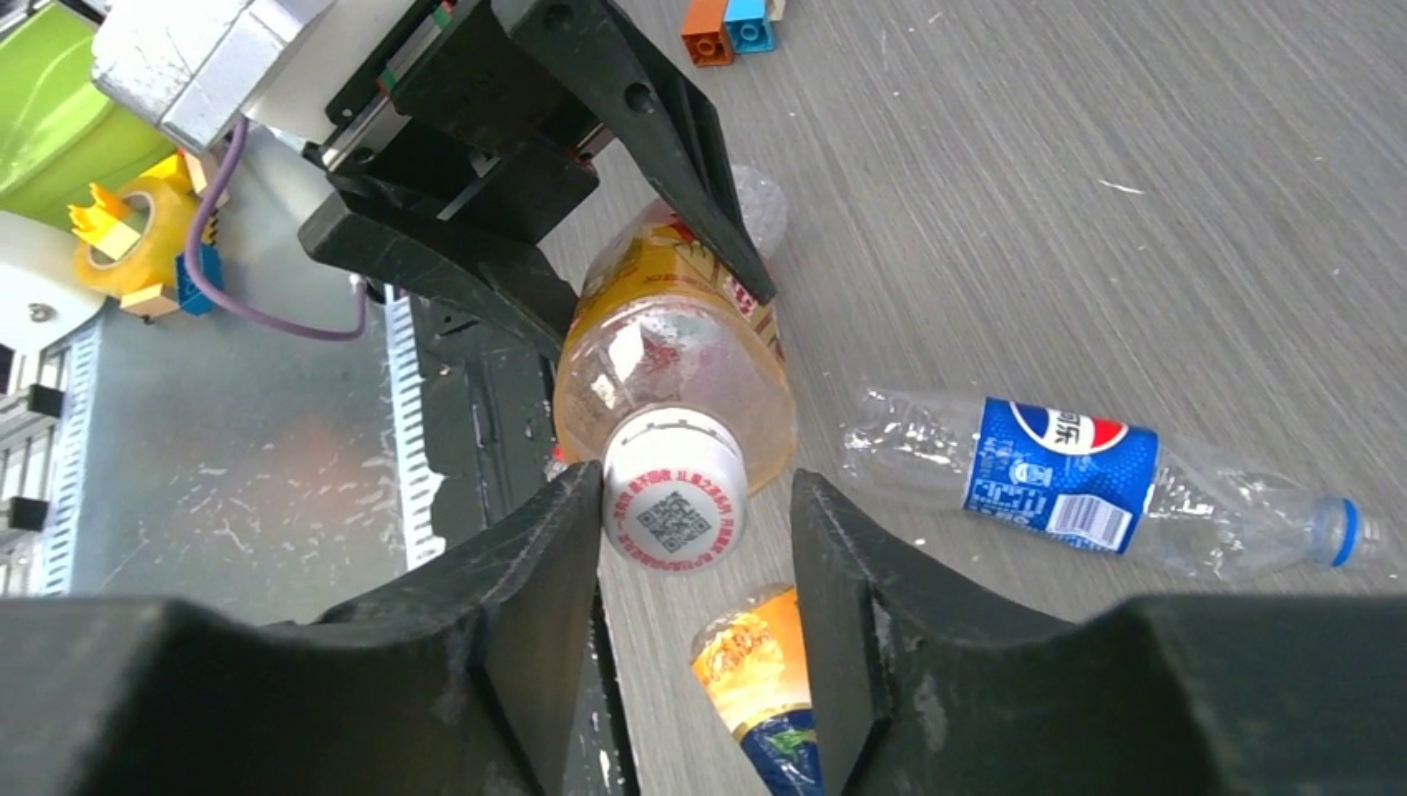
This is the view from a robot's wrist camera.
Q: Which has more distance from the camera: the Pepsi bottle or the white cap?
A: the Pepsi bottle
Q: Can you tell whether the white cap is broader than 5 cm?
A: no
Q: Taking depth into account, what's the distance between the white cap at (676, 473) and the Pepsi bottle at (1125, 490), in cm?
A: 26.6 cm
